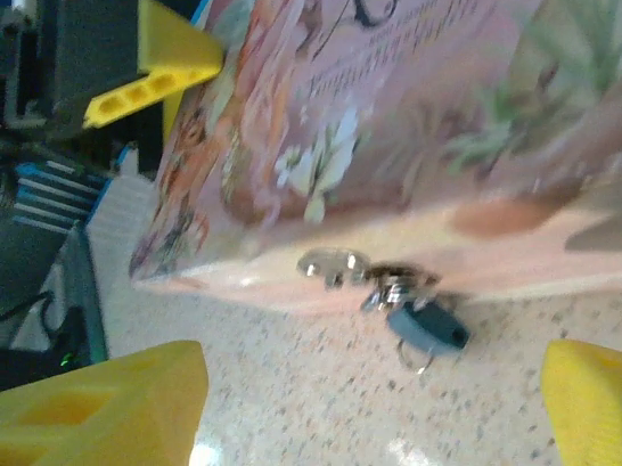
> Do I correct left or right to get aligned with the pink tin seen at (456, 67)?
right
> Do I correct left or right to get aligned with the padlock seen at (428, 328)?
right
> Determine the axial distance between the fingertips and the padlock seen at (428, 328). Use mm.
about 47 mm
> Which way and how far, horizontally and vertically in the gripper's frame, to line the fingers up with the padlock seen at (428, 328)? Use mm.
19 mm right, 34 mm down
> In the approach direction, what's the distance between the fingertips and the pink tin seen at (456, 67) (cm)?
about 3.3 cm
